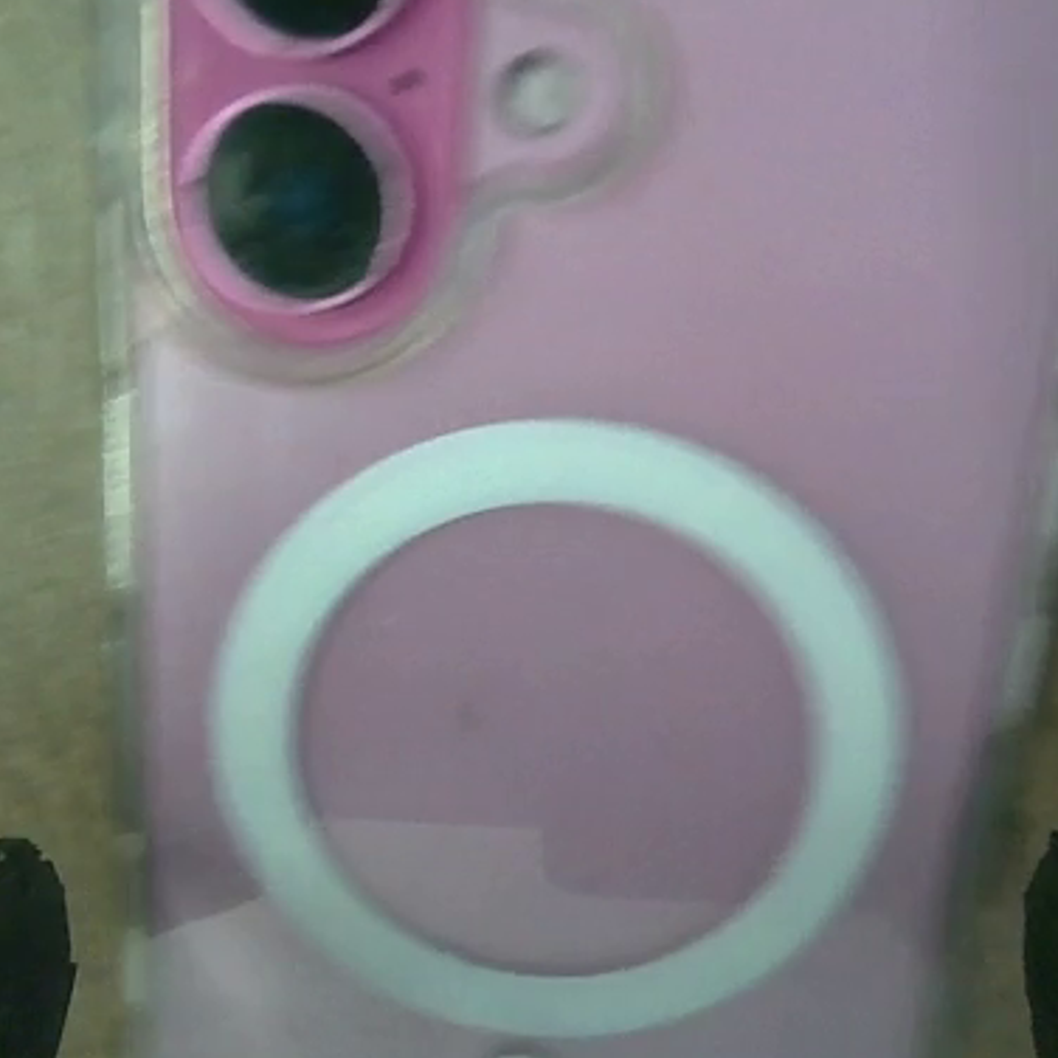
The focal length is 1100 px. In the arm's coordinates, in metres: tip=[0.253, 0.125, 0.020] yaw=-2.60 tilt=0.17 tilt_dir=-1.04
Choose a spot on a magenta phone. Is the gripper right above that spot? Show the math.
Magenta phone: pixel (612, 260)
Spot straight below the gripper: (547, 849)
Error right in the picture ≈ 0.005 m
Error up in the picture ≈ 0.054 m
Picture right, in the arm's axes = (cos(yaw), sin(yaw)) = (cos(-2.60), sin(-2.60)) = (-0.857, -0.516)
Picture up, in the arm's axes = (-sin(yaw), cos(yaw)) = (0.516, -0.857)
Move = error right · picture right + error up · picture up = 0.005 · (-0.857, -0.516) + 0.054 · (0.516, -0.857) = (0.024, -0.049) m
Goal = tip + move = (0.253, 0.125) + (0.024, -0.049) = (0.277, 0.076) m
Distance to move = √(0.024² + (-0.049)²) = 0.055 m
Lined up (within 0.02 m)? 0.055 ≥ 0.02, so no
